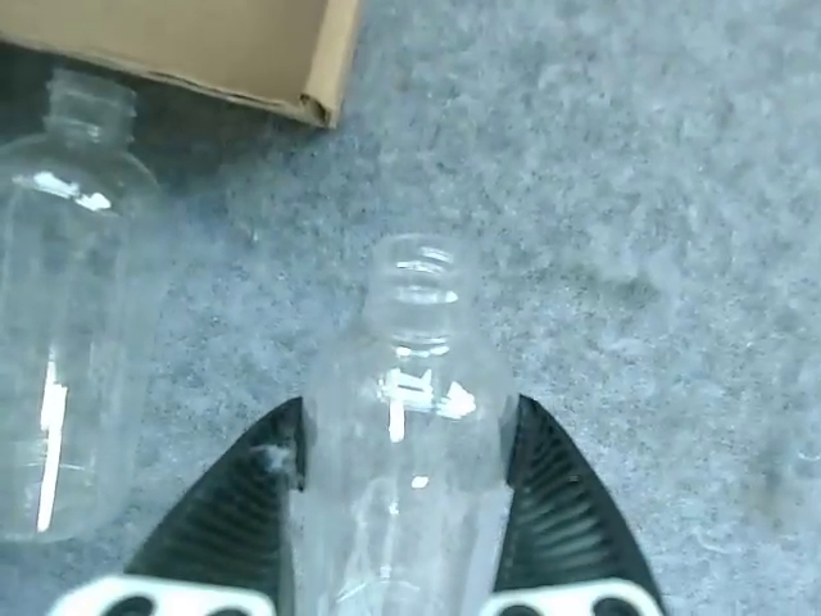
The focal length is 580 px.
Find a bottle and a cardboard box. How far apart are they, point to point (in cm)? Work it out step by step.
Bottle: at (81, 266), depth ≈ 16.1 cm
Cardboard box: at (277, 57), depth ≈ 15.4 cm
Difference in the image plane ≈ 7.8 cm
Depth difference = 16.1 - 15.4 = 0.7 cm
Distance = sqrt(difference in the image plane^2 + depth difference^2) = sqrt(7.8^2 + 0.7^2) = 7.8 cm
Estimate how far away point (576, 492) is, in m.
0.096
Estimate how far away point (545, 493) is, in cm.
9.7
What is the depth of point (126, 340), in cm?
16.5
